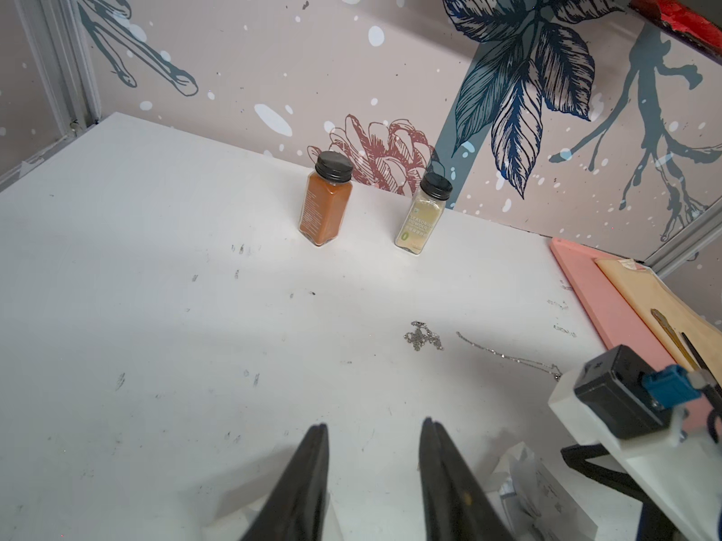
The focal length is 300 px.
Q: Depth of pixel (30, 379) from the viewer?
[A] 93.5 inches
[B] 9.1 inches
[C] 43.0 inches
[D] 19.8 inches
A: B
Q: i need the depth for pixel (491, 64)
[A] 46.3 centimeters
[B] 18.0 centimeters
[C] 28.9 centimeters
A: A
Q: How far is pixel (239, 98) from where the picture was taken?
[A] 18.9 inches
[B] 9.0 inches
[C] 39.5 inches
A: A
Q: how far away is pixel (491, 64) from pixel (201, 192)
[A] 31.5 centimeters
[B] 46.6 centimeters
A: B
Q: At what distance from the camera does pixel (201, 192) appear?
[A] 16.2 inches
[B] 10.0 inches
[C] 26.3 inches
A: A
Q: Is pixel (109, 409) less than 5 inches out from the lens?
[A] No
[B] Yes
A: A
